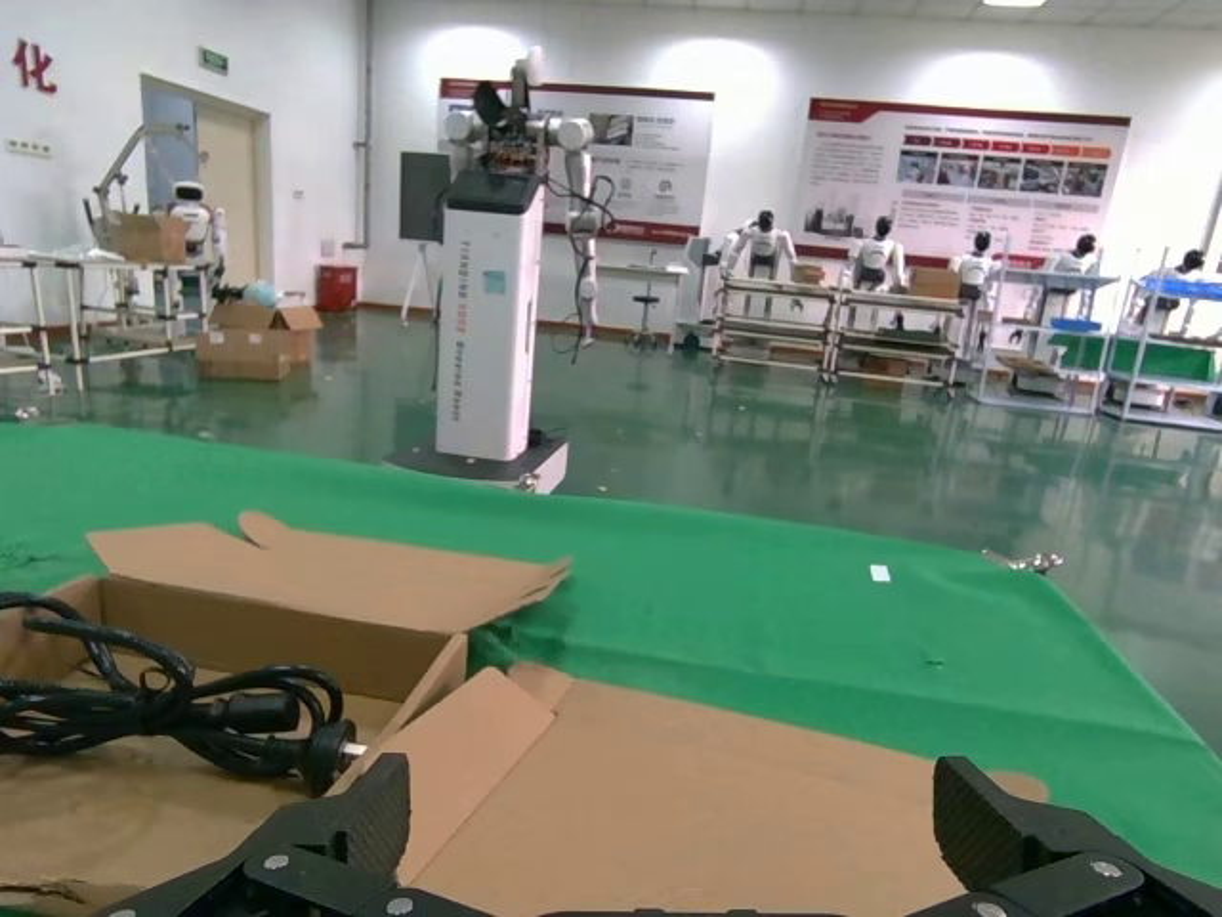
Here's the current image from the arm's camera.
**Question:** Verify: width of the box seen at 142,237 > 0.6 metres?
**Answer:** Nope

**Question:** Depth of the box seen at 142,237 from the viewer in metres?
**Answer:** About 4.56 metres.

